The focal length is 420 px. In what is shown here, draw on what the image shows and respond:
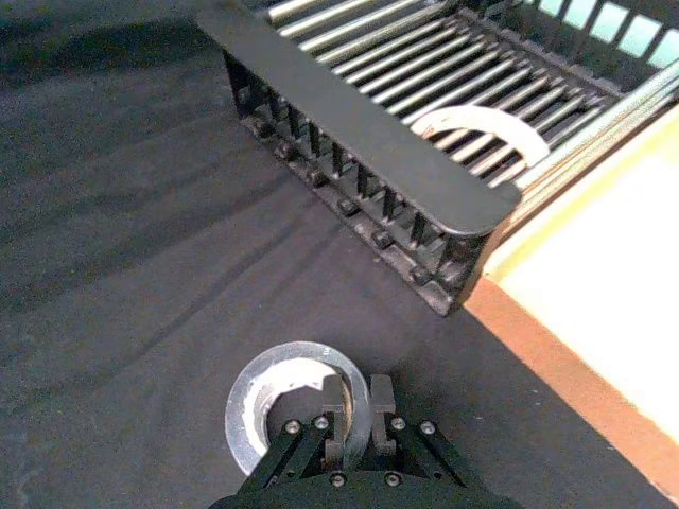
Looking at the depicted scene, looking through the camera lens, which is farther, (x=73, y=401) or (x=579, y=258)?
(x=579, y=258)

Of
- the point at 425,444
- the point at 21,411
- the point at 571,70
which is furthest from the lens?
the point at 571,70

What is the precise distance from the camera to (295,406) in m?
0.199

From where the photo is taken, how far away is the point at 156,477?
0.617 feet

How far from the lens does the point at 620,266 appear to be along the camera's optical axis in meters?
0.242

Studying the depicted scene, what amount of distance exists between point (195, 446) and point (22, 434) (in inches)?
3.37

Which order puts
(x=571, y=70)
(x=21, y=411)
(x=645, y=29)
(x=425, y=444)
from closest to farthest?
(x=425, y=444) → (x=21, y=411) → (x=645, y=29) → (x=571, y=70)

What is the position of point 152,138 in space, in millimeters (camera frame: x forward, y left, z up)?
(314, 144, 93)

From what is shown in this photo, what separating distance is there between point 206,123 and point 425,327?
229mm

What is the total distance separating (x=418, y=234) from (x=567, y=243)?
0.332 ft

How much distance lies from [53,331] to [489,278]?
0.234 metres

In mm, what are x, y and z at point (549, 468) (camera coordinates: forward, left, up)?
(187, -93, -94)

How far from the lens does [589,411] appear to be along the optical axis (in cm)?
19.2

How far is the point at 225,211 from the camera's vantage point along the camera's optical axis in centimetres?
27.3

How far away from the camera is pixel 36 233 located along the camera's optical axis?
26.7 centimetres

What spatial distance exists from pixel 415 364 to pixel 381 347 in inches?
0.76

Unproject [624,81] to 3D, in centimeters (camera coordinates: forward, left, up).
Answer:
(30.5, -20.8, 13.2)

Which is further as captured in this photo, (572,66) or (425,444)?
(572,66)

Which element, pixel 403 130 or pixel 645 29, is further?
pixel 645 29

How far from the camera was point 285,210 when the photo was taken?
27.3cm

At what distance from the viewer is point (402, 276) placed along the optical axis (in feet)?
0.788

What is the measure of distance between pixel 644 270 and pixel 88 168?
370 mm

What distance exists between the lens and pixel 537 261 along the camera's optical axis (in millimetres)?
245
